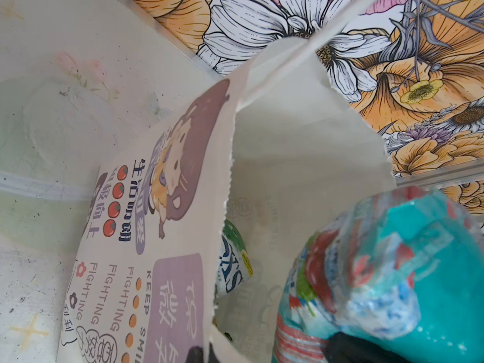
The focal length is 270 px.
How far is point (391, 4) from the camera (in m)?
0.40
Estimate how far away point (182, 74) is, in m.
0.45
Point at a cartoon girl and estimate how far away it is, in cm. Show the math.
Location: (173, 181)
Endpoints: (159, 223), (205, 92)
Span in pixels = √((205 - 159)² + (223 - 92)²) = 139 px
True span ≈ 7.0 cm
Distance from the camera = focal length · true span / span in pixels = 270 · 7.0 / 139 = 13.6 cm
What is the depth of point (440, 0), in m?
0.38
